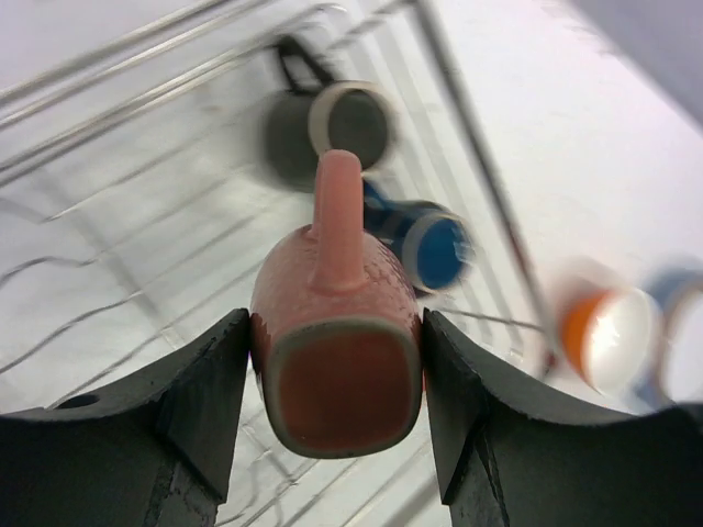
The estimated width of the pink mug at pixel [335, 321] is 5.1 cm.
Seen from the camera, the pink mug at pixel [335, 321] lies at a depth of 11.0 cm.
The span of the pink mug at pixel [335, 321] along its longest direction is 9.2 cm.
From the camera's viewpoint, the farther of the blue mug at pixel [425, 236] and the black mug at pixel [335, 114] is the blue mug.
